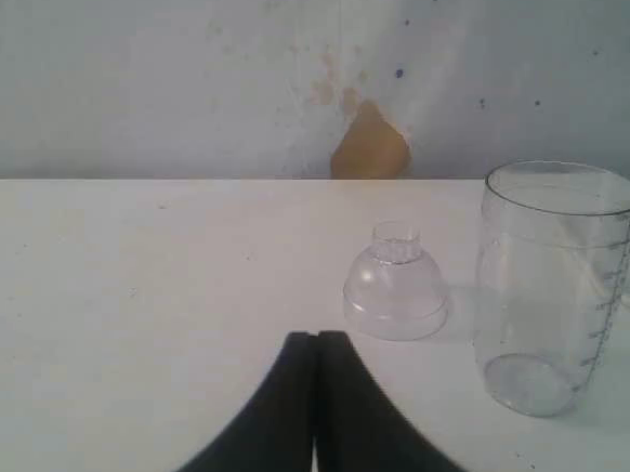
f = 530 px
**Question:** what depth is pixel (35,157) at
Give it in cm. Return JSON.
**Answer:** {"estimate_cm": 63.9}

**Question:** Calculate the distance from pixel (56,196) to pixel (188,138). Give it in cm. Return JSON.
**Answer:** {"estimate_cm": 15.8}

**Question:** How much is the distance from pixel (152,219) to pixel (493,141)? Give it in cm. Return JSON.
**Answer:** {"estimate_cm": 37.4}

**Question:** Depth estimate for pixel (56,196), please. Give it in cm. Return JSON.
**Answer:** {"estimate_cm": 58.9}

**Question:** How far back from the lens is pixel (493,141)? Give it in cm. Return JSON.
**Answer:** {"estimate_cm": 58.9}

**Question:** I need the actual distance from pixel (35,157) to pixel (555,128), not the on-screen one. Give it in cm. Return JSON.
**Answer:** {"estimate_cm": 59.8}

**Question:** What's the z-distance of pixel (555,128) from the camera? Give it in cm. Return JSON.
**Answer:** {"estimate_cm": 57.7}

